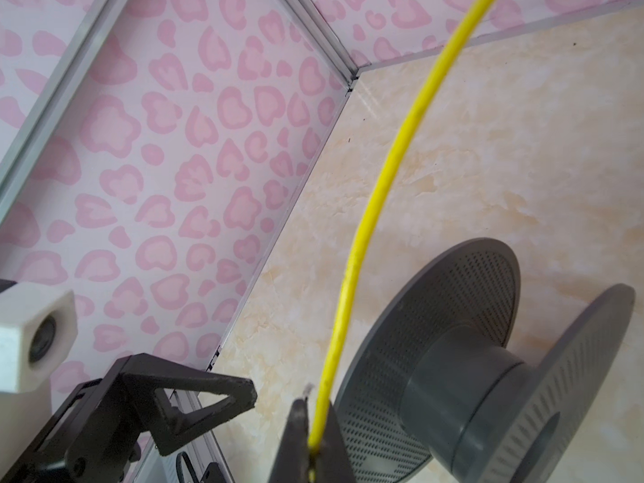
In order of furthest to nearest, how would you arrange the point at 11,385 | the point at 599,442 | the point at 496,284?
1. the point at 599,442
2. the point at 496,284
3. the point at 11,385

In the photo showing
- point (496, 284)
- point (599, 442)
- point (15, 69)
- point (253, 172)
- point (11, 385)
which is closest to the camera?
point (11, 385)

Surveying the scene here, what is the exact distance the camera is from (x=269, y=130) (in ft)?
2.09

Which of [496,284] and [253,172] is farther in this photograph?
[253,172]

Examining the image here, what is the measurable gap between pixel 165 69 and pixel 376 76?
38.6cm

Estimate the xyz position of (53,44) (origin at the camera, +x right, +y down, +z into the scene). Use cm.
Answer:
(-38.0, -26.0, 41.1)

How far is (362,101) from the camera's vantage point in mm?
598

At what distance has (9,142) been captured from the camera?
40.7 centimetres

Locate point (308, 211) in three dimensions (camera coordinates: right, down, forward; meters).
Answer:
(-0.028, -0.052, 0.572)

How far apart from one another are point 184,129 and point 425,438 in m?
0.56

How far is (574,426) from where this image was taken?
8.06 inches

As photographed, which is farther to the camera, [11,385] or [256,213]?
[256,213]

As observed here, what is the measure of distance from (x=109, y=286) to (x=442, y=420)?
57.3 centimetres

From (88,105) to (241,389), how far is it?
496 millimetres

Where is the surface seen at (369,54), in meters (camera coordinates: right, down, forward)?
(0.097, -0.367, 0.641)

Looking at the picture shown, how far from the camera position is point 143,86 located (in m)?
0.48

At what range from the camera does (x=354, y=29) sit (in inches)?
23.54

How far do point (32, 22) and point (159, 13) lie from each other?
16.7 centimetres

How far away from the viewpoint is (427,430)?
17.9cm

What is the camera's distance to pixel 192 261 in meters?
0.60

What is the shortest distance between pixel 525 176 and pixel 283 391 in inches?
15.92

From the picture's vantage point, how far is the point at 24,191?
42.8cm

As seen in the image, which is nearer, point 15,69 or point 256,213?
point 15,69
